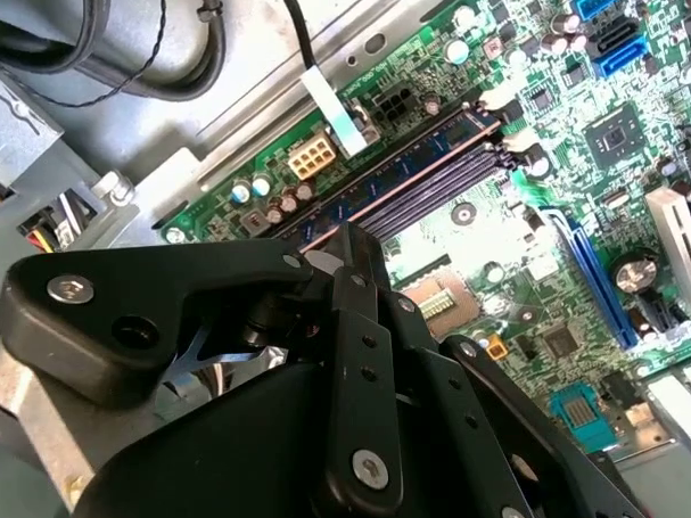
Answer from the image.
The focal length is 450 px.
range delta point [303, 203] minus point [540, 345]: -60 mm
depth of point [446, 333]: 249 mm
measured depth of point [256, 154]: 203 mm
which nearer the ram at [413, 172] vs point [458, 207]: the ram at [413, 172]
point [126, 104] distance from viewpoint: 197 mm
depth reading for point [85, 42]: 157 mm
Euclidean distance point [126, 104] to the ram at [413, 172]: 131 mm
